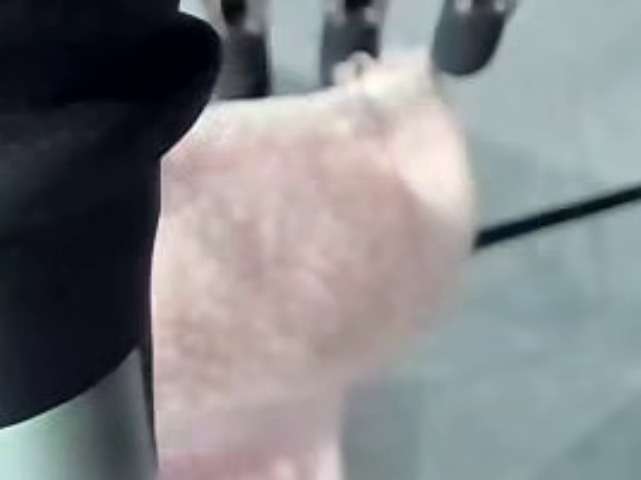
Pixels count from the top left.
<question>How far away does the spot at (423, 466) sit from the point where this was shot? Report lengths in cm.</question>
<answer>About 37.9 cm</answer>
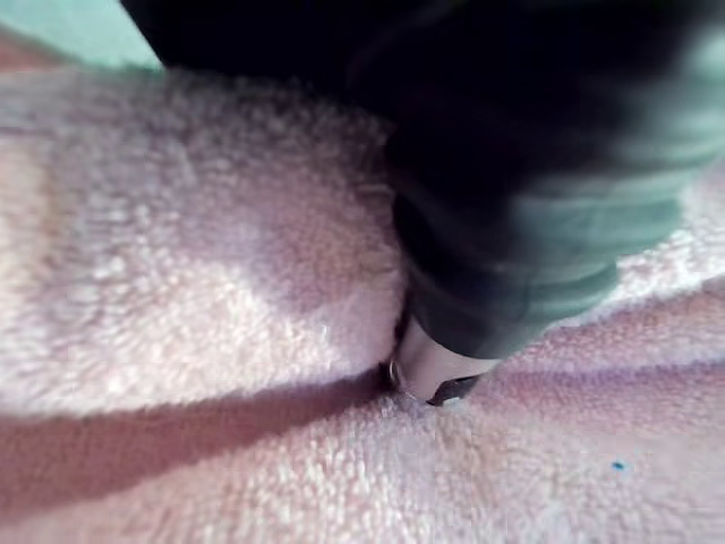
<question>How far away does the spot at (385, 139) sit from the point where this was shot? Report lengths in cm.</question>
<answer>About 8.9 cm</answer>
